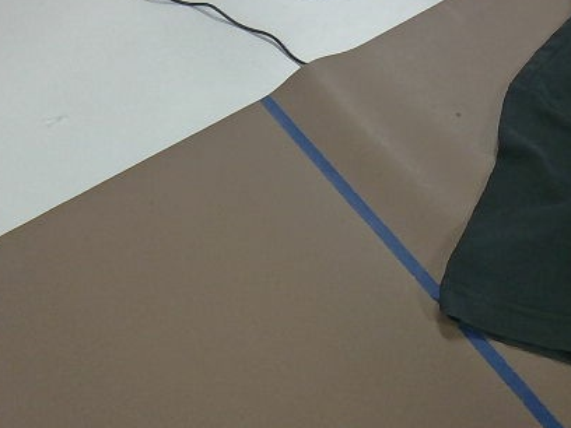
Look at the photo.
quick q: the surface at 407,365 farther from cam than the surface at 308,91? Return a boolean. False
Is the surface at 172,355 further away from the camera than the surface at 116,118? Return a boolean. False
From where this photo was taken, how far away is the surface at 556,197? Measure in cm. 48.1
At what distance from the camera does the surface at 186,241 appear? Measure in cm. 50.0
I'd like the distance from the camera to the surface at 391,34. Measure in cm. 59.7
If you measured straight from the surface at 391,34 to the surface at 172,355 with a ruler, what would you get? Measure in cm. 34.7
